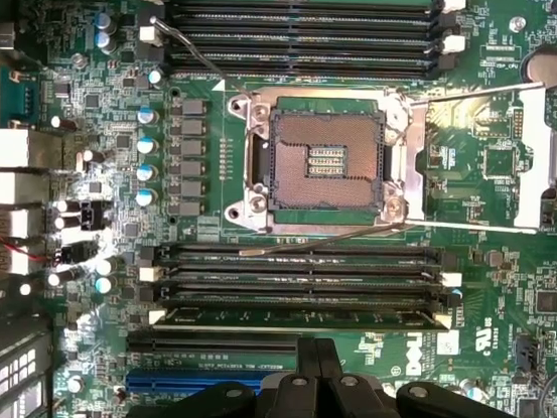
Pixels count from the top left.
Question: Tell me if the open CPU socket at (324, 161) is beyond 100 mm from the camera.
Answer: yes

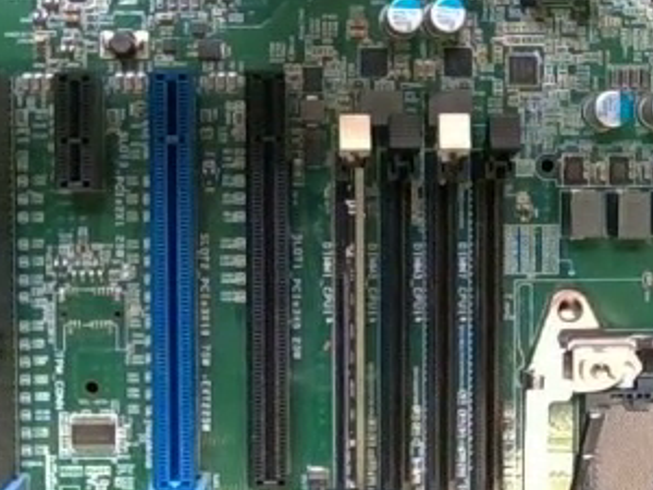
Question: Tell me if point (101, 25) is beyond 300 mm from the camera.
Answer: no

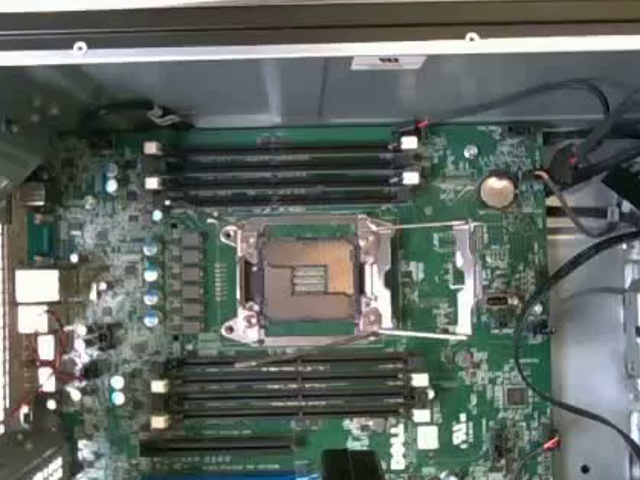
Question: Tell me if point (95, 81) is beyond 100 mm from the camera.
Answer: yes

